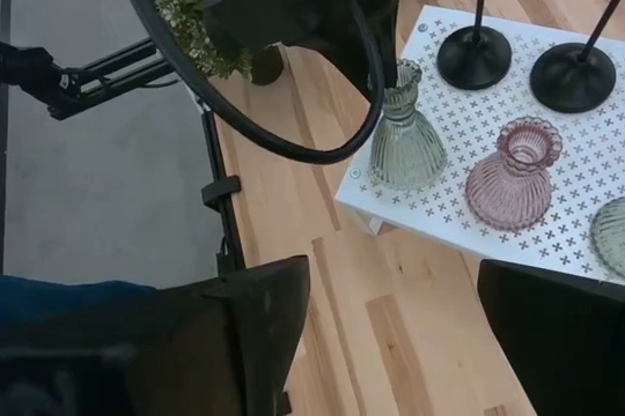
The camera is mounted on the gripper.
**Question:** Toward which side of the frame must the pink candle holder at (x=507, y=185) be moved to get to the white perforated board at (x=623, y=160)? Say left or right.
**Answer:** right

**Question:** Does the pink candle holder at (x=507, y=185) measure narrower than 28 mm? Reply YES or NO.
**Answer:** NO

